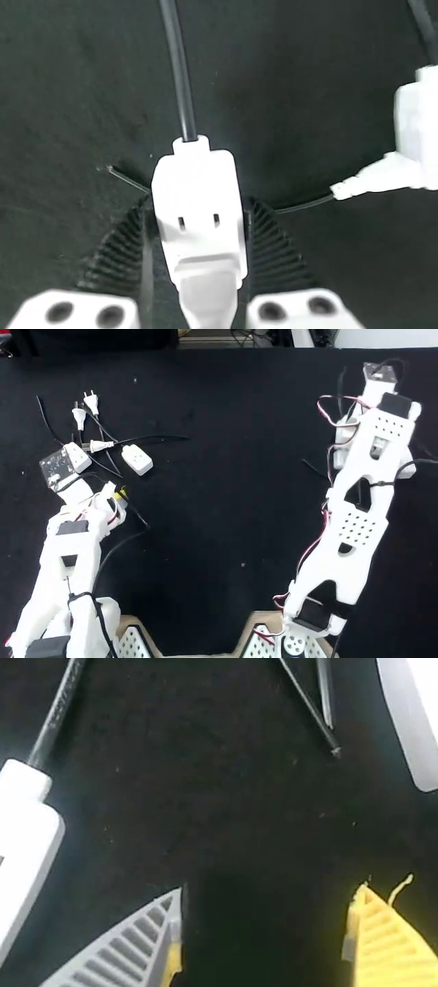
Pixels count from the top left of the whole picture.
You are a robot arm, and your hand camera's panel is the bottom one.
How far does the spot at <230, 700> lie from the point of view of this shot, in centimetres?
15.0
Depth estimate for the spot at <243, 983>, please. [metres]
0.144
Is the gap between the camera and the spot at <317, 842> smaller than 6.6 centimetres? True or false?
false
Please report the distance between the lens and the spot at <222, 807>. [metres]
0.147
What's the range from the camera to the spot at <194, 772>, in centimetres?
14.6
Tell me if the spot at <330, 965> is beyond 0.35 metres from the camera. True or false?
false
